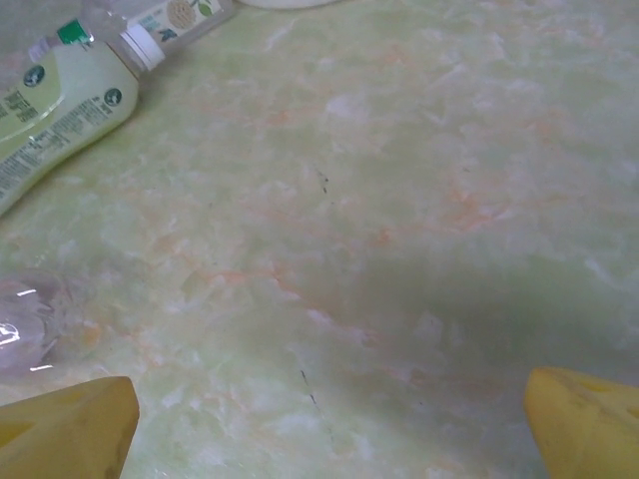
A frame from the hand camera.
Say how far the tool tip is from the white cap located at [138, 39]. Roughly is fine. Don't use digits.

Thirty centimetres.

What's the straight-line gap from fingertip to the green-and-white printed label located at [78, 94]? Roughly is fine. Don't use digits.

Twenty-eight centimetres.

